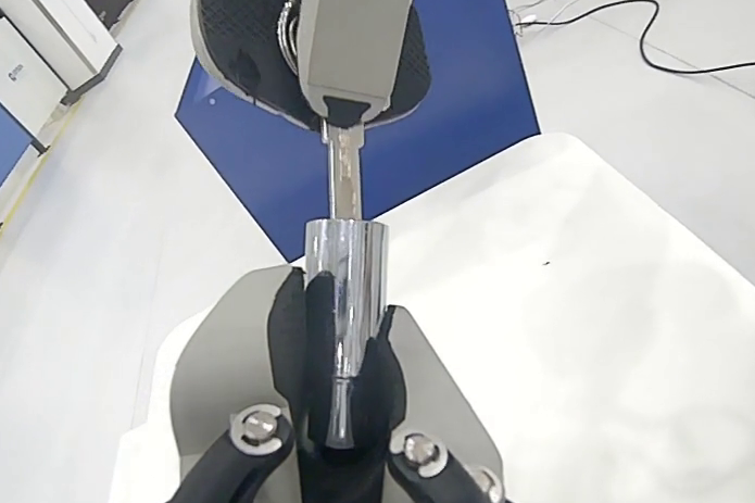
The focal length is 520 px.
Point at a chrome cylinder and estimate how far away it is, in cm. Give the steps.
Location: (342, 248)
Edge pixels: (345, 218), (345, 448)
Size in pixels = 448 − 218 = 230 px
True size ≈ 5.1 cm
Distance = focal length × true size / size in pixels = 520 × 5.1 / 230 = 11.5 cm
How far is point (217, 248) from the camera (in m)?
2.112
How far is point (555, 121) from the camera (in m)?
1.654
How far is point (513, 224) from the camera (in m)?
0.552
